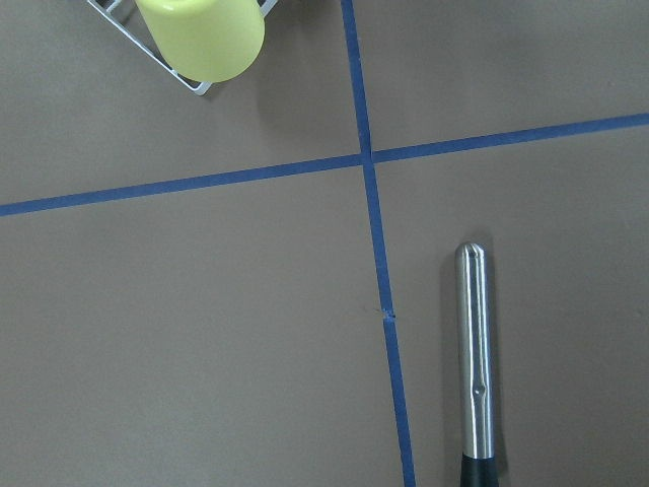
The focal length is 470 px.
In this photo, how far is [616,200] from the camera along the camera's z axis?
39.0 cm

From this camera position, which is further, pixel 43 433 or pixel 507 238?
pixel 43 433

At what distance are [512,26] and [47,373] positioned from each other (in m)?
0.50

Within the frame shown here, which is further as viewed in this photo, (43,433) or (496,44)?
(43,433)

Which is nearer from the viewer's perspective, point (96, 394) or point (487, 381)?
point (487, 381)

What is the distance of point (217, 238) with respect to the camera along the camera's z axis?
41.1cm

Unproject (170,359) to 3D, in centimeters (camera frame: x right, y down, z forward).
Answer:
(-13.6, 10.0, 41.5)

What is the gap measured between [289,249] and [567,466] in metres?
0.30

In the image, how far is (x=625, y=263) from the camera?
39.0 cm

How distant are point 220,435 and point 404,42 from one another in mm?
374

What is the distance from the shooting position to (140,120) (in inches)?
16.24

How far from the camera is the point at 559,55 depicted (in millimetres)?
390

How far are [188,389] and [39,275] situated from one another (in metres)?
0.17

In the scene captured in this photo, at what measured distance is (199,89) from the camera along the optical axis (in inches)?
15.84

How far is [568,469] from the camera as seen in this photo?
1.299 feet

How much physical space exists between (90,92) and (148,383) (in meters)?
0.26

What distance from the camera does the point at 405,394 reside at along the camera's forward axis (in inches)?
15.88

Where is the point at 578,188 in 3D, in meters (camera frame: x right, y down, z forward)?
(0.210, -0.048, 0.391)

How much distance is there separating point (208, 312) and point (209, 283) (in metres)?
0.03

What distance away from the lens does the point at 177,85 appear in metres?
0.41

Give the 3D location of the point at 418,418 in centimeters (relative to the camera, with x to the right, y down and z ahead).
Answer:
(8.0, 14.7, 40.3)
